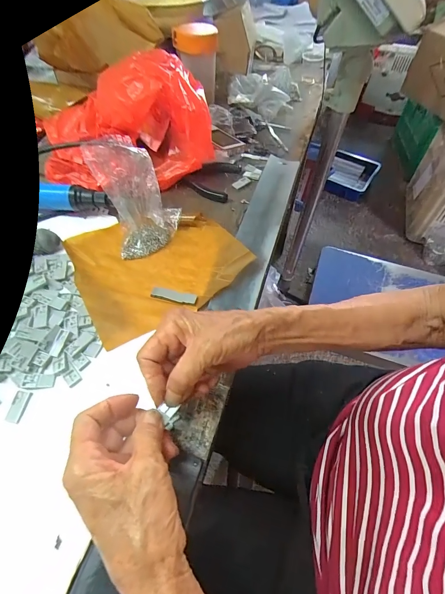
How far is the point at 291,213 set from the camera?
128.8 cm

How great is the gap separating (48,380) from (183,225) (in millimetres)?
248

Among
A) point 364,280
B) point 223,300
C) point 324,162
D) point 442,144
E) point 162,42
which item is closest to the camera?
point 223,300

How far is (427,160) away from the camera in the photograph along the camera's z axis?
1.47m

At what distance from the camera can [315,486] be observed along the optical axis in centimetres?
29.9

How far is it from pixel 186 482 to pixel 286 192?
415 millimetres

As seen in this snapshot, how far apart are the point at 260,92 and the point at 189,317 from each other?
61.6cm

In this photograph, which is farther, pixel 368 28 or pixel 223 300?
pixel 368 28

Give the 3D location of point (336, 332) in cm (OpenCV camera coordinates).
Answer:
(10.8, 3.3, 29.3)

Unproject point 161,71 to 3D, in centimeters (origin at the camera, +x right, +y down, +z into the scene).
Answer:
(-8.7, -32.4, 44.7)

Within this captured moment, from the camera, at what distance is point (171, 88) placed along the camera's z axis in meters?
0.43

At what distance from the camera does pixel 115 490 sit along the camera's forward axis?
175 millimetres

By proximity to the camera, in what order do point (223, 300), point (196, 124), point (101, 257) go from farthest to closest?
point (196, 124) → point (101, 257) → point (223, 300)

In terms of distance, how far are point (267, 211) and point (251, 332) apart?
0.903 feet

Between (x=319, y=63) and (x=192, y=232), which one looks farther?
(x=319, y=63)

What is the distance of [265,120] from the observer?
644 millimetres

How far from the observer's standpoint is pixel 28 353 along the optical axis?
1.002ft

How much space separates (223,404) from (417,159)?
1.95 meters

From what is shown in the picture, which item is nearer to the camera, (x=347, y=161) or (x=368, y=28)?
(x=368, y=28)

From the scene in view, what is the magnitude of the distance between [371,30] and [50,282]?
0.59 m

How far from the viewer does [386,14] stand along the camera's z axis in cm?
42.8

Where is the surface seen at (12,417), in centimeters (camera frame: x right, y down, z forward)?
(-19.0, 10.9, 28.1)

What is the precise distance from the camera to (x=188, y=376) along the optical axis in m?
0.23
